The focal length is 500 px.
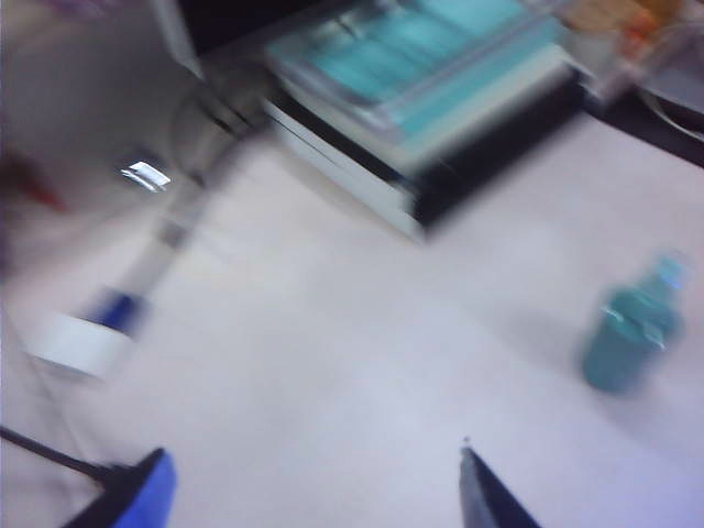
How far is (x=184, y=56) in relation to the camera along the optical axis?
32.0 centimetres

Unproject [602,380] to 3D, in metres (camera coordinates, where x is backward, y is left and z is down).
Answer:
(-0.361, -0.173, 0.083)

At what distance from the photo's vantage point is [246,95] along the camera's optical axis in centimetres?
55.3

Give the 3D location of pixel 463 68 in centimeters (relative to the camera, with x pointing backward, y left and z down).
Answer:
(-46.7, -9.5, -18.3)

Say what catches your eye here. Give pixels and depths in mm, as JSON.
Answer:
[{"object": "sprayer", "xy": [629, 337], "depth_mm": 317}]

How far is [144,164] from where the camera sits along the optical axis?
0.535 m

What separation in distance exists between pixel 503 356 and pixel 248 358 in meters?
0.201

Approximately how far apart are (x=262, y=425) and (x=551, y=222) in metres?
0.321

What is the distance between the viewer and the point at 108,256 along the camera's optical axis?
47.3 cm

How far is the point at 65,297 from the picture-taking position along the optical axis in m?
0.445

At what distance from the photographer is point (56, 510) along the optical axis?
33.1cm

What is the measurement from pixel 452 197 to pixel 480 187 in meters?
0.042

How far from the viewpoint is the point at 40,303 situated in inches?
17.39

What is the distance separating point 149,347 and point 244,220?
0.152 m

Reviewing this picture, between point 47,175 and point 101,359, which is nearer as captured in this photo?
point 101,359

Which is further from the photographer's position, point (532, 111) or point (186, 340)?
point (532, 111)

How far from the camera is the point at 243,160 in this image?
555 mm

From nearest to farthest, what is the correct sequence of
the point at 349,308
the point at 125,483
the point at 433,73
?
the point at 125,483
the point at 349,308
the point at 433,73
